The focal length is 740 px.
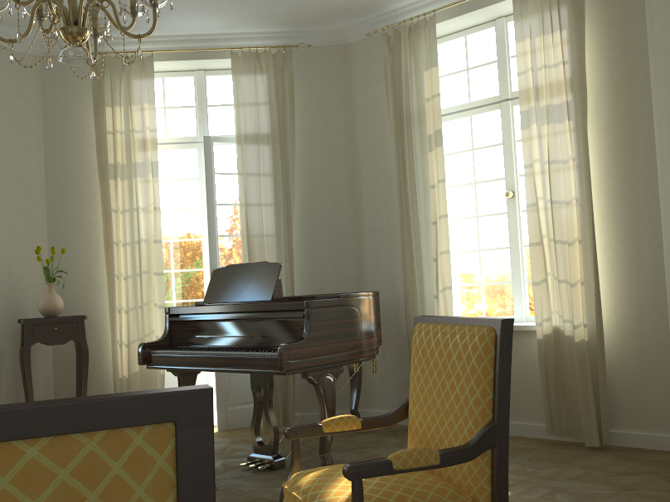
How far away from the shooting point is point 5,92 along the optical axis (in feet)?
21.2

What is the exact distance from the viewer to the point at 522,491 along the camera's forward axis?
418 cm

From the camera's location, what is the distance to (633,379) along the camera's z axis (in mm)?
5115

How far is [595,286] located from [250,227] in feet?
9.64

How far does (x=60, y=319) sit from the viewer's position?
6.14m

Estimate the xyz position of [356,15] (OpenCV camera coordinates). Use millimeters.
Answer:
(192, -2062, 6457)

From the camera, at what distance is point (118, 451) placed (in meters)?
0.96

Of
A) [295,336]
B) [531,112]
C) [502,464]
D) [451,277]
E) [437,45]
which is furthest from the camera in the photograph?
[437,45]

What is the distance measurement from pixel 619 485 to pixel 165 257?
4469mm

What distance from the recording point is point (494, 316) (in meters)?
6.19

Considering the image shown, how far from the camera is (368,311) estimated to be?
194 inches

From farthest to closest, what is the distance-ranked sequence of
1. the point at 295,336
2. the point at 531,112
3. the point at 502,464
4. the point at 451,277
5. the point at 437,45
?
the point at 437,45
the point at 451,277
the point at 531,112
the point at 295,336
the point at 502,464

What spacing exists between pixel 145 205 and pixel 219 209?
666mm

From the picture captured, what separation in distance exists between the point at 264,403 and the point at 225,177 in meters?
2.50

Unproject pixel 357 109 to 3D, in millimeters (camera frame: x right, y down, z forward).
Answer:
(210, -1301, 6787)

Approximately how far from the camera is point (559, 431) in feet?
17.6

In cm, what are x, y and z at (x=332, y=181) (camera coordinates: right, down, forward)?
(-3, -65, 680)

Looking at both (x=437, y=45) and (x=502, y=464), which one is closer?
(x=502, y=464)

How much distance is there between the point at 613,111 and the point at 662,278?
4.02 feet

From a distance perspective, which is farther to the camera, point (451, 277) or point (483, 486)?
point (451, 277)

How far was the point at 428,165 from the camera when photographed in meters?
6.05

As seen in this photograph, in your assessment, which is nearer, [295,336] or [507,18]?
[295,336]

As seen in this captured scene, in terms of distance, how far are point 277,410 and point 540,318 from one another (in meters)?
2.46
